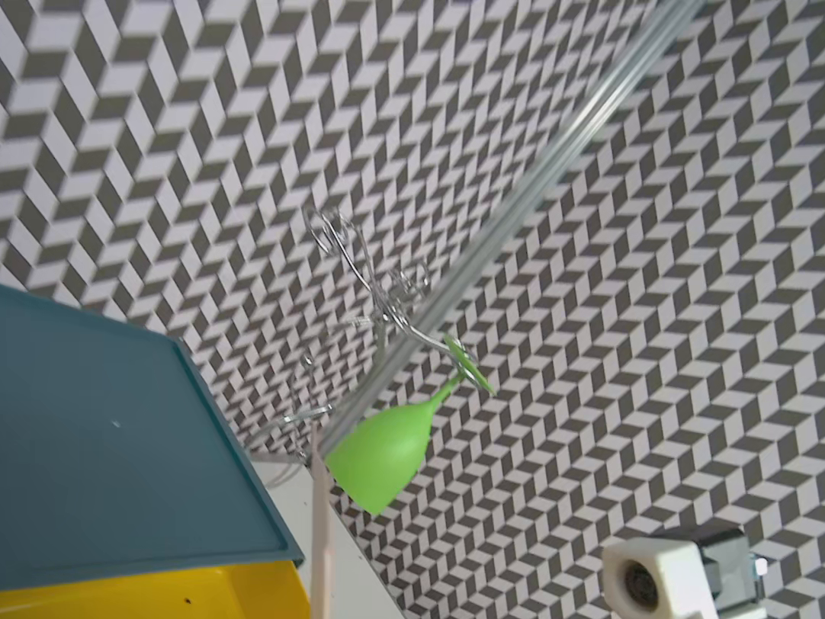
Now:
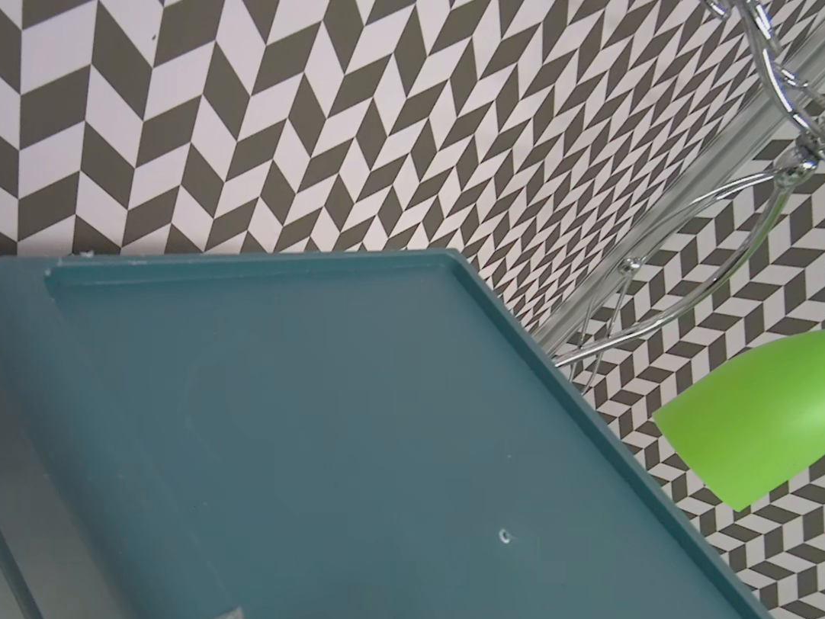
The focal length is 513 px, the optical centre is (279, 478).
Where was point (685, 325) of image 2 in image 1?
hidden
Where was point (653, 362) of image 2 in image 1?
hidden
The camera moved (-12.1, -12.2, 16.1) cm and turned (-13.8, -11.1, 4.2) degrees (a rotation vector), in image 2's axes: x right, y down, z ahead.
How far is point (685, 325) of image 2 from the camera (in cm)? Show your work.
Same point in image 1: hidden, so can't triangulate
Depth ~ 62.9 cm
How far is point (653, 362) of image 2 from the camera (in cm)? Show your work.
Same point in image 1: hidden, so can't triangulate
Depth ~ 66.2 cm
